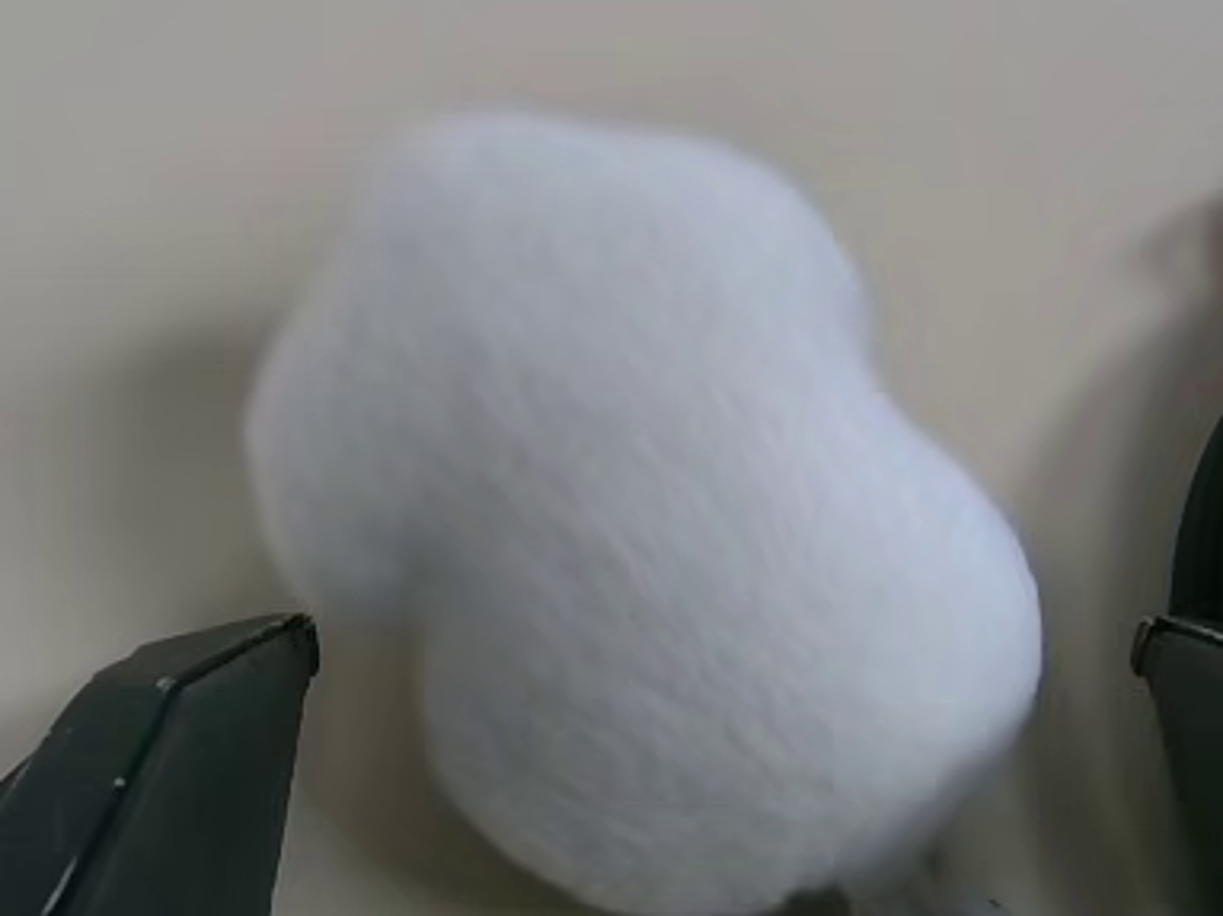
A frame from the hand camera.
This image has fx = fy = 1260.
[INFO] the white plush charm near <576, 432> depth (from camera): 0.086 metres
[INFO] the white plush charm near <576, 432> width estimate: 0.043 metres
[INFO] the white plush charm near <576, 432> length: 0.065 metres
